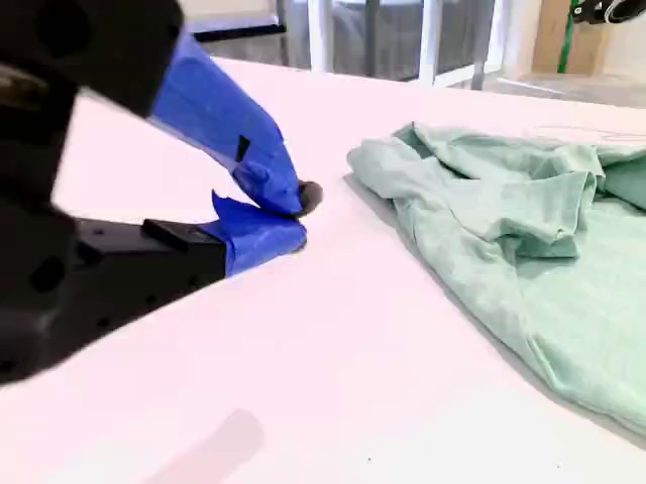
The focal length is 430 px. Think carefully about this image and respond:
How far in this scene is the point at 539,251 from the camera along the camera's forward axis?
0.220m

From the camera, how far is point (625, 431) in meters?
0.136

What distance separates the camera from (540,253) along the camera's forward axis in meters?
0.220
